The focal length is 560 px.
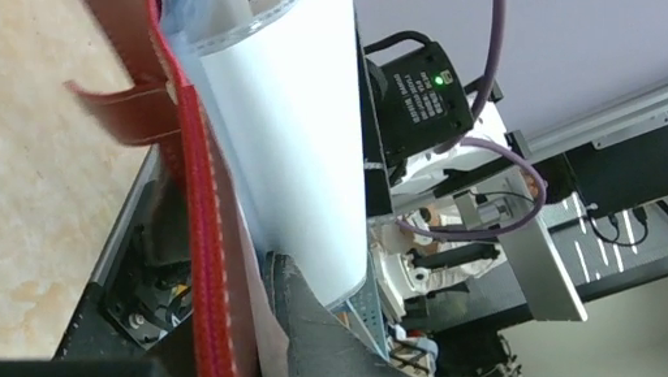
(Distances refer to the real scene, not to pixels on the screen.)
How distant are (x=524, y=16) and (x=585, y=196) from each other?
34.9 centimetres

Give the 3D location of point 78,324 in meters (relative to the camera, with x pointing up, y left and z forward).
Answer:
(-0.103, 0.194, 0.404)

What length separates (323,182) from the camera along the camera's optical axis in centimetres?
13.8

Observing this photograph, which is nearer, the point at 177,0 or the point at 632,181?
the point at 177,0

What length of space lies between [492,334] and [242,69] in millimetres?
4794

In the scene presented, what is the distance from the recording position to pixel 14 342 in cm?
34.1

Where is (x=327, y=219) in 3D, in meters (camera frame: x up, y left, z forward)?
(-0.008, 0.002, 0.145)

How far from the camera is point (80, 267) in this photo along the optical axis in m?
0.434

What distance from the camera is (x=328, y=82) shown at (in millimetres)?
128

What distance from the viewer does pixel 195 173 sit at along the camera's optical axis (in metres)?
0.087

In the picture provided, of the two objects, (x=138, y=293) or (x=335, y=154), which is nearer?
(x=335, y=154)

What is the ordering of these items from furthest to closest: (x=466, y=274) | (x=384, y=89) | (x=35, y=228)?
(x=466, y=274) > (x=35, y=228) > (x=384, y=89)

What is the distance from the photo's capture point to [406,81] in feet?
1.042

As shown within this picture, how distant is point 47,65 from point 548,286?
2.995 feet

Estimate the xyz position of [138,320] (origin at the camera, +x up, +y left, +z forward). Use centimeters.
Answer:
(-11.2, 16.6, 45.8)

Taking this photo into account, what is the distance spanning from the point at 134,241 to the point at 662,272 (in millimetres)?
4760

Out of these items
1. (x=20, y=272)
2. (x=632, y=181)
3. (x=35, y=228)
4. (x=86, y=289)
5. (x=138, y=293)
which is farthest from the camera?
(x=632, y=181)

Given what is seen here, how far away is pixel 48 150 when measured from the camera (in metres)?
0.452

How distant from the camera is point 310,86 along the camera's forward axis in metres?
0.124

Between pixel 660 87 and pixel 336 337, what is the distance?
0.857 m

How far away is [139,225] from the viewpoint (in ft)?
1.718

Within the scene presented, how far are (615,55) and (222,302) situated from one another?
821mm

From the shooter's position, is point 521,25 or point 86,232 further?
point 521,25
